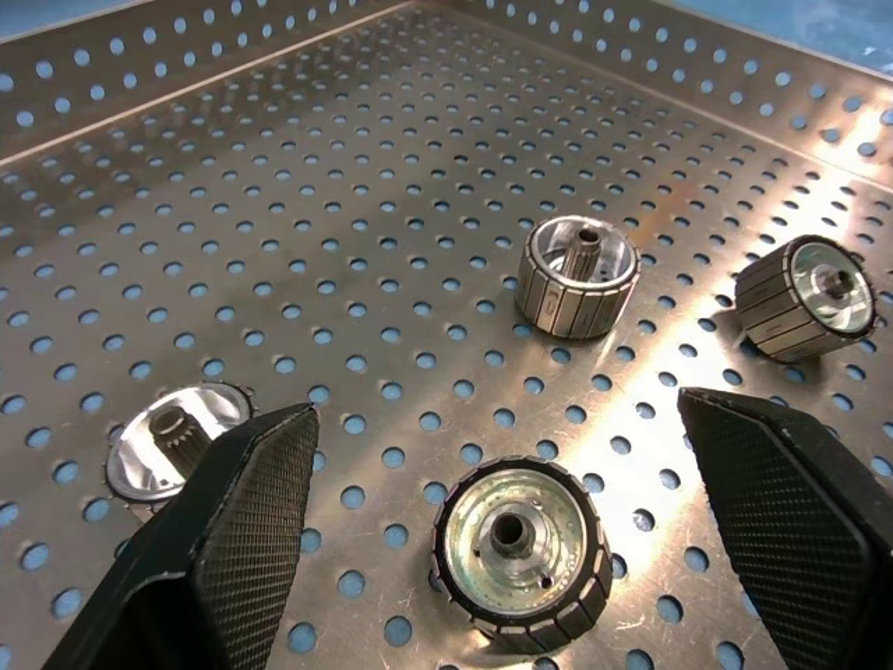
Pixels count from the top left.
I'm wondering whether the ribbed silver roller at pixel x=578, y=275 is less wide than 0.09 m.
Yes.

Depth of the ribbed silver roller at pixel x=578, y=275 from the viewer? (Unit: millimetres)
Somewhere near 191 mm.

